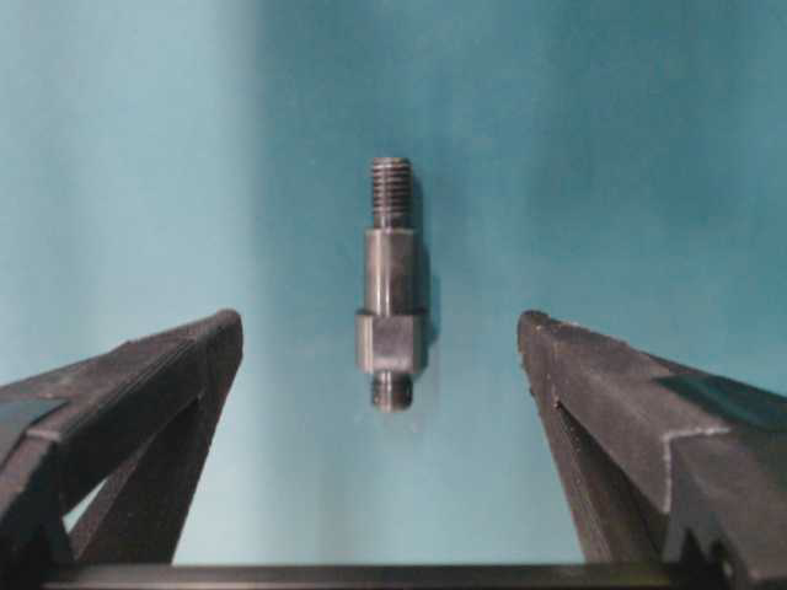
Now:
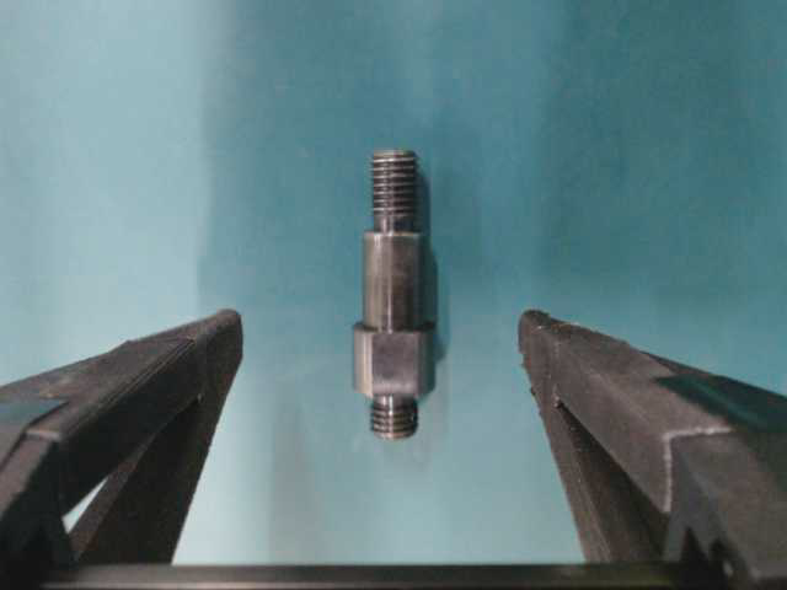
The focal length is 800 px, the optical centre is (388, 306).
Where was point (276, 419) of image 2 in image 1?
[287, 394]
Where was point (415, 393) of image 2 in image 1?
[410, 370]
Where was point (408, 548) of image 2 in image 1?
[404, 510]
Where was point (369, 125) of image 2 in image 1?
[370, 135]
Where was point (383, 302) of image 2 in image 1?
[381, 290]
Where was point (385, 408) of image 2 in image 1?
[384, 383]
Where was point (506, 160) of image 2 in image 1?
[489, 166]
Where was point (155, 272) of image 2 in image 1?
[181, 263]
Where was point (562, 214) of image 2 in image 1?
[539, 213]
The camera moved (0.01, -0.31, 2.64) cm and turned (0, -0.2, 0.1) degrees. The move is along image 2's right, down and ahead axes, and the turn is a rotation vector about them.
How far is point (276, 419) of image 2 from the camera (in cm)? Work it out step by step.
Same point in image 1: (287, 394)
Lens distortion: small
Corrected for the turn = (287, 394) rotated by (0, 0.2, -0.1) degrees = (290, 394)
Parallax in y = 394 - 419 = -25 px
Pixels from centre = 394 - 306 = 88 px
Depth = (focal length * move down - pixels from centre * move ahead) / parallax = (800 * (-0.31) - 88 * 2.64) / (-25) = (-248 - 232.32) / (-25) = -480.32 / (-25) = 19.2 cm
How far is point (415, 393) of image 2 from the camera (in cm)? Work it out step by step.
Same point in image 1: (410, 370)
Lens distortion: small
Corrected for the turn = (410, 370) rotated by (0, 0.2, -0.1) degrees = (413, 370)
Parallax in y = 370 - 393 = -23 px
Pixels from centre = 370 - 306 = 64 px
Depth = (focal length * move down - pixels from centre * move ahead) / parallax = (800 * (-0.31) - 64 * 2.64) / (-23) = (-248 - 168.96) / (-23) = -416.96 / (-23) = 18.1 cm
